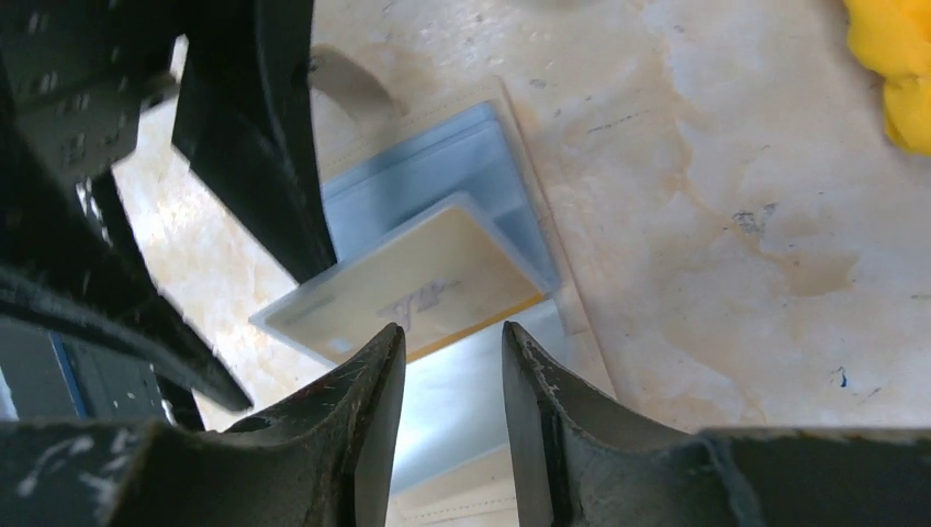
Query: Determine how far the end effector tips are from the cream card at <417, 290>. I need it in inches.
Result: Something like 0.8 inches.
